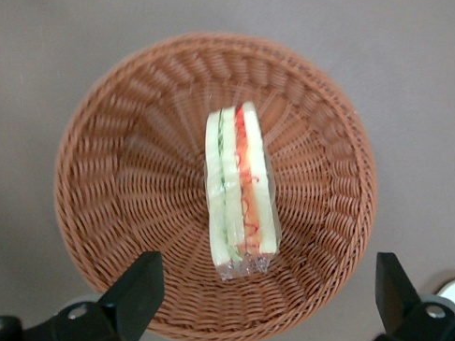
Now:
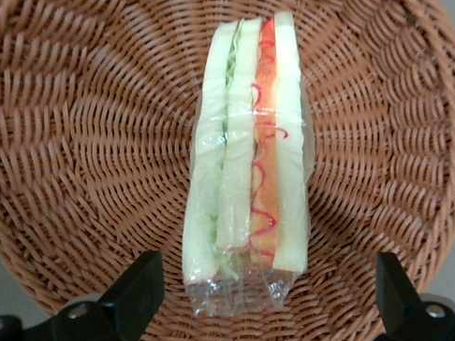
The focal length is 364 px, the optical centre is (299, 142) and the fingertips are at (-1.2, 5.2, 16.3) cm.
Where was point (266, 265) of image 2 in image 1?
[255, 251]
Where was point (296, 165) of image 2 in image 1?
[265, 197]
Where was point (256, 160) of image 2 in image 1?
[243, 197]
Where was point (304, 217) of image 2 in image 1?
[273, 223]
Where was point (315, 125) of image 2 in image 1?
[277, 168]
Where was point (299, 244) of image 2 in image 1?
[272, 238]
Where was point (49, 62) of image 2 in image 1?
[102, 151]
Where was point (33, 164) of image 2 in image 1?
[98, 219]
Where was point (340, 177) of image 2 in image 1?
[299, 198]
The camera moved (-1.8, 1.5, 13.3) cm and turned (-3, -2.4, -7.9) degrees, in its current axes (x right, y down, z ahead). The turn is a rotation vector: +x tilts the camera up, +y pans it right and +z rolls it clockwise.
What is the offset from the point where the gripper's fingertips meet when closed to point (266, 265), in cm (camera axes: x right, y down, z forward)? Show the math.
Same point in image 1: (255, 251)
Lens distortion: small
With the camera's turn undone = (255, 251) rotated by (3, 2.4, 7.9) degrees = (258, 224)
Shift in y = 224 - 265 = -41 px
Pixels from centre = 224 - 142 = 82 px
Depth = (focal length * move down - pixels from centre * move ahead) / shift = (364 * 1.5 - 82 * 13.3) / (-41) = (546 - 1090.6) / (-41) = -544.6 / (-41) = 13.3 cm
Right of the camera = (x - centre x) * depth / focal length = (266 - 299) * 13.3 / 364 = -1.2 cm
Down from the camera = (y - centre y) * depth / focal length = (265 - 142) * 13.3 / 364 = 4.5 cm
From the fingertips = (right, down, depth) - fingertips = (-1.2, 4.5, 13.3) - (-1.2, 5.2, 16.3) = (0.0, -0.7, -3.0) cm
Would the fingertips close on that exact spot? maybe
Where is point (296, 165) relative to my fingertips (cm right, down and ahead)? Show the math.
Same point in image 1: (265, 197)
Lens distortion: small
With the camera's turn undone = (265, 197) rotated by (3, 2.4, 7.9) degrees = (275, 173)
Shift in x = 275 - 296 = -21 px
Pixels from centre = 275 - 299 = -24 px
Depth = (focal length * move right - pixels from centre * move ahead) / shift = (364 * (-1.8) - (-24) * 13.3) / (-21) = (-655.2 - (-319.2)) / (-21) = -336 / (-21) = 16.0 cm
Right of the camera = (x - centre x) * depth / focal length = (296 - 299) * 16.0 / 364 = -0.1 cm
Down from the camera = (y - centre y) * depth / focal length = (165 - 142) * 16.0 / 364 = 1.0 cm
From the fingertips = (right, down, depth) - fingertips = (-0.1, 1.0, 16.0) - (-1.2, 5.2, 16.3) = (1.1, -4.2, -0.3) cm
Would the fingertips close on that exact spot? no
